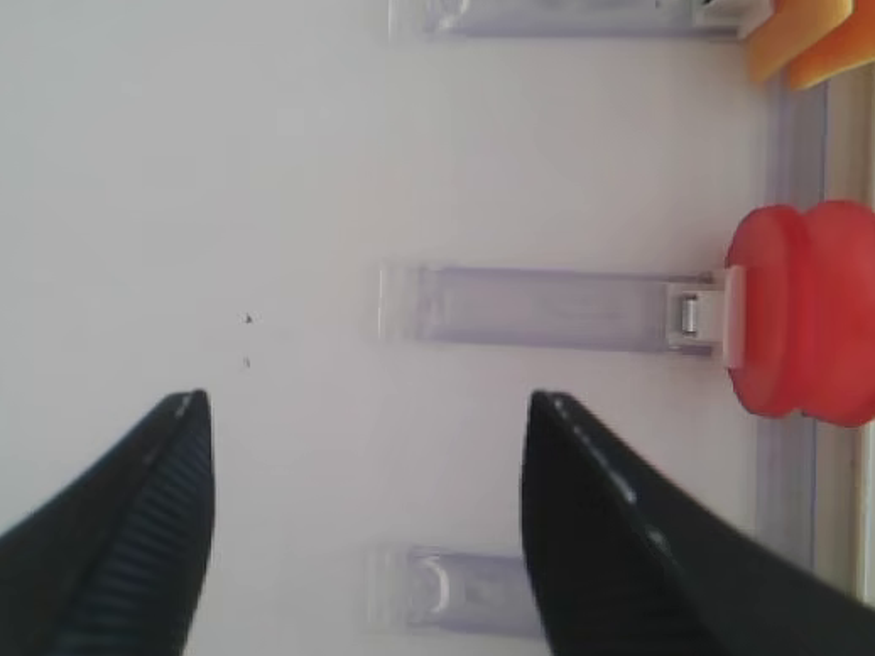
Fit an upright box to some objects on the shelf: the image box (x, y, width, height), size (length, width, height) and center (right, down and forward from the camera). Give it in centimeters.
- red round plastic object: [726, 206, 92, 212], [7.4, 1.7, 7.8], [12.1, -0.9, 34.0] cm

